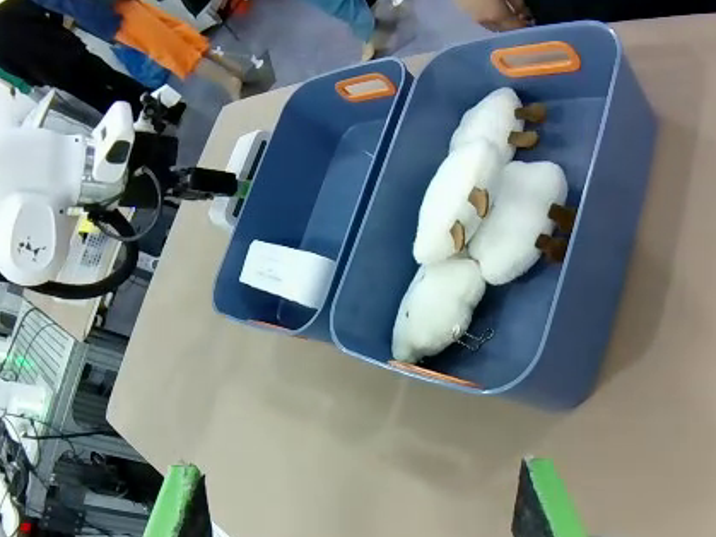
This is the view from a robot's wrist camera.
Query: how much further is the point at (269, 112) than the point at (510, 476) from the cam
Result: 0.508 meters
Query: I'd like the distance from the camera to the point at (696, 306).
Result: 0.378 meters
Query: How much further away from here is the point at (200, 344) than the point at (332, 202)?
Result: 0.121 meters
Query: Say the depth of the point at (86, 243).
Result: 1.910 meters
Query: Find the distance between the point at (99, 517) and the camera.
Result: 1.880 meters
